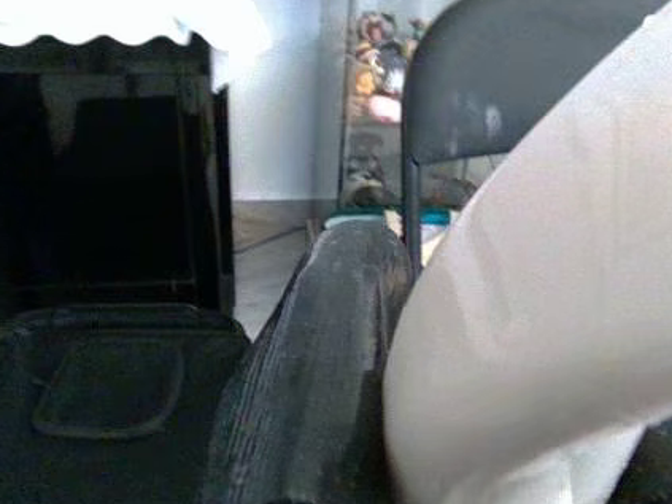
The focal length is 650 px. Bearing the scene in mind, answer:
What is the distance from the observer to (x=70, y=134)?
0.986 metres

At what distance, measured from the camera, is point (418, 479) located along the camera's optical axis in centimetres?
6.3

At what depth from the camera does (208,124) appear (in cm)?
86.1

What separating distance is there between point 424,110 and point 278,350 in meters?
0.625

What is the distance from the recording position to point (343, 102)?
1.089 meters

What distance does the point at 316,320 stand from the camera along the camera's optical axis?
6.8cm

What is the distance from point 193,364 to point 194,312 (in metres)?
0.095

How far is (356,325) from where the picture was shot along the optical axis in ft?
0.222

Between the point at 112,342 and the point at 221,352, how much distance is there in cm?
15.4

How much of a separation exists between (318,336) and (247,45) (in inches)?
26.69

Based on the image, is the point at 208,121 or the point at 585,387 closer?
the point at 585,387

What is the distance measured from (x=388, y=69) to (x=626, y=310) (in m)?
1.150

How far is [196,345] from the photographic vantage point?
900 millimetres

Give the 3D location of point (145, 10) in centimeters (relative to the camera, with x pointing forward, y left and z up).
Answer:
(66.0, 19.4, 24.7)

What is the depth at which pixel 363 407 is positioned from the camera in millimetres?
63

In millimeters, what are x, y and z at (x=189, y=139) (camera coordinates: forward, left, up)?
(874, 196, 152)

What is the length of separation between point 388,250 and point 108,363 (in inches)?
34.00

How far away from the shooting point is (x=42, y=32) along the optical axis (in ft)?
2.151

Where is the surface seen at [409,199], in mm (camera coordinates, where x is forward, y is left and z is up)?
(683, -78, 56)
